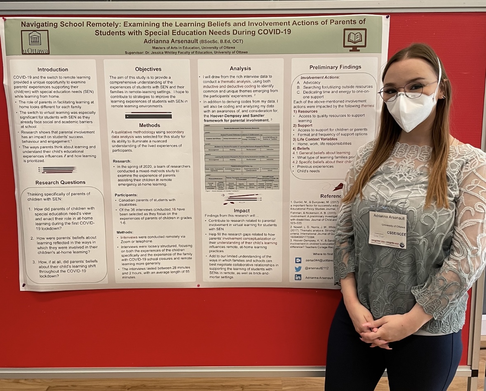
Is the eyeglasses at (x=407, y=90) more than 3 metres from where the picture was taken?
Answer:
no
Which sits in front relative to the camera, the point at (x=260, y=267) or the name badge at (x=388, y=229)?
Answer:
the name badge at (x=388, y=229)
I need to know: is the white face mask at (x=413, y=107) over 0.53 metres from the camera?
Answer:
yes
How far away from the viewer does the point at (x=113, y=179) sit?
Answer:
1.47 metres
how far away is the point at (x=88, y=191) from the camera in this shot
Answer:
1.48 metres
